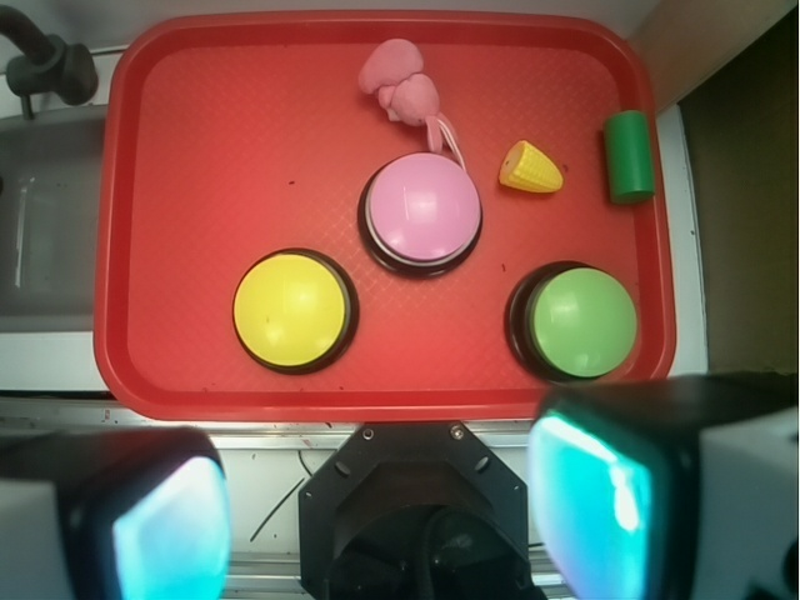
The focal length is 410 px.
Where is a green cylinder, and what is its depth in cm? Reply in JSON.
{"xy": [629, 158], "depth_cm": 27.8}
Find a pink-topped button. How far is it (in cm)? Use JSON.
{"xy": [423, 213], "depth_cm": 25.8}
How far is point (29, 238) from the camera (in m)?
0.31
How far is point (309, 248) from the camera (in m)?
0.29
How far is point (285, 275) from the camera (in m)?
0.26
